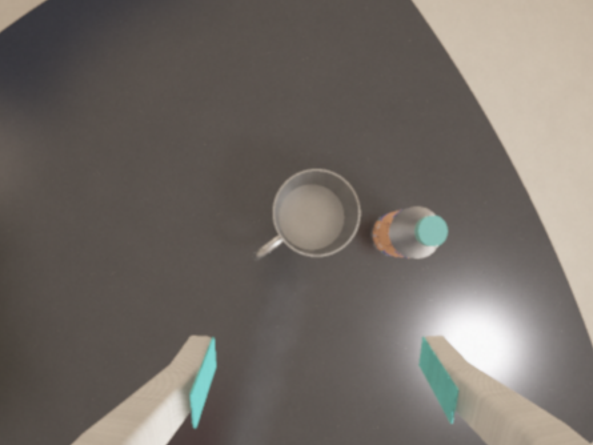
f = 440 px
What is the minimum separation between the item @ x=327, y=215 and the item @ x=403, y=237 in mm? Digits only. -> 32
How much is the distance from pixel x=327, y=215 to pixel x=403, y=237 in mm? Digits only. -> 146
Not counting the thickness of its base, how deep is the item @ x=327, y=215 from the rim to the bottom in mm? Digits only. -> 81
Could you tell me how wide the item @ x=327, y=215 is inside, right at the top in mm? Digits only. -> 94
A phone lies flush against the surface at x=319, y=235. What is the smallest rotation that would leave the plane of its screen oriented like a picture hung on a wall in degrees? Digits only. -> 90
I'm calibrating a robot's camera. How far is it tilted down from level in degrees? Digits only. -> 87
